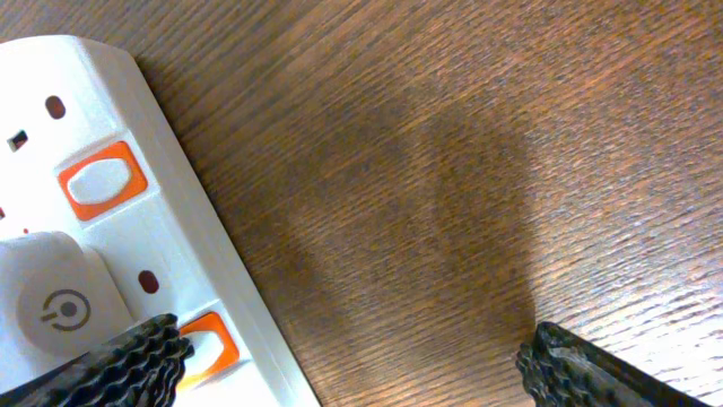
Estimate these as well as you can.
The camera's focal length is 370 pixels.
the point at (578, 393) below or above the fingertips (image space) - below
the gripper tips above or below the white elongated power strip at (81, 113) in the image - below
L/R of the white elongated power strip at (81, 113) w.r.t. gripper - left
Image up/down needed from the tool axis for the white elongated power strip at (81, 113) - up
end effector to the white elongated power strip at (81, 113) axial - 2.9 centimetres
